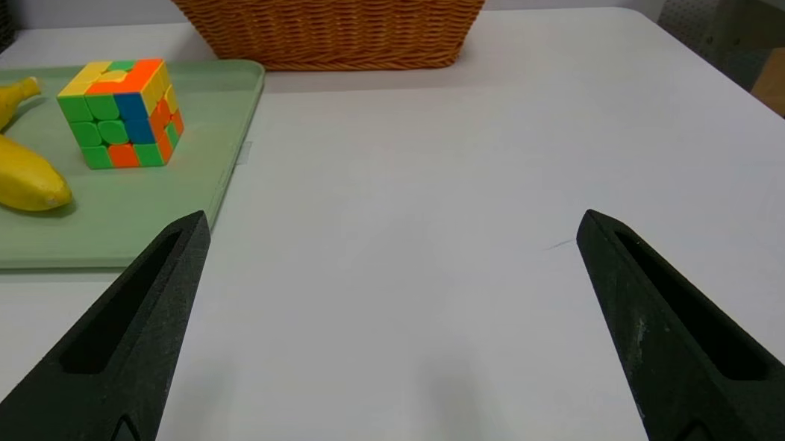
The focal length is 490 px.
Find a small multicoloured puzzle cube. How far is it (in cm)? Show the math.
Pixel: (116, 101)
Edge pixels: (65, 117), (179, 111)
Apparent size = √((179 - 65)² + (117 - 111)²) = 114 px
Real size ≈ 7.4 cm
Distance = focal length × real size / apparent size = 490 × 7.4 / 114 = 31.8 cm
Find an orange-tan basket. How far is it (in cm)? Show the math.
Pixel: (298, 22)
Edge pixels: (192, 22), (472, 22)
Apparent size = 472 - 192 = 280 px
Real size ≈ 24.1 cm
Distance = focal length × real size / apparent size = 490 × 24.1 / 280 = 42.2 cm
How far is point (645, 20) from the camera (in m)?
0.530
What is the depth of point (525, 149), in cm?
33.8
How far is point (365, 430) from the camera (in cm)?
19.0
